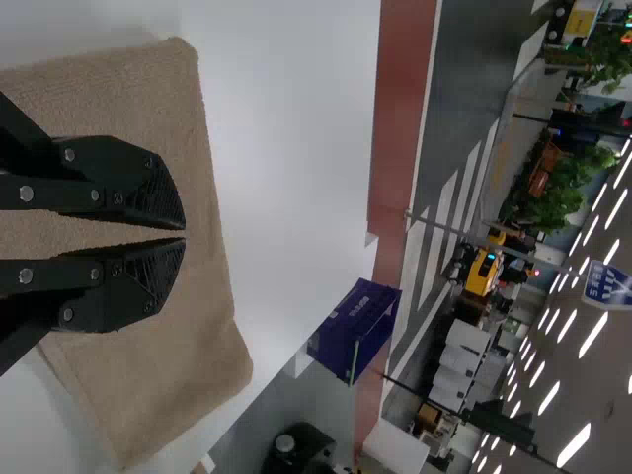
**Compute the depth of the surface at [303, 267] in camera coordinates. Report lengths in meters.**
0.598

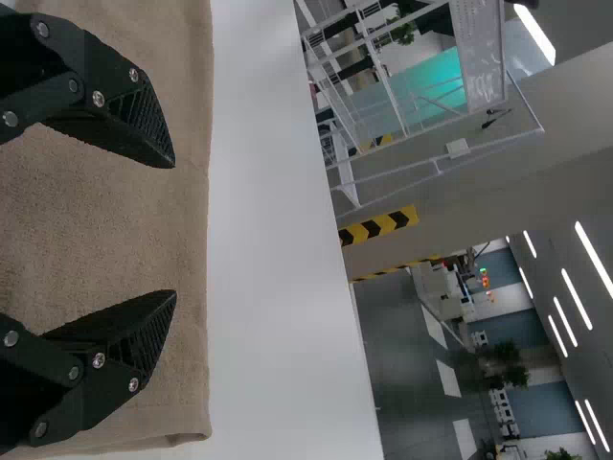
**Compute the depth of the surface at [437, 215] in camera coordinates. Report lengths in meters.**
2.374

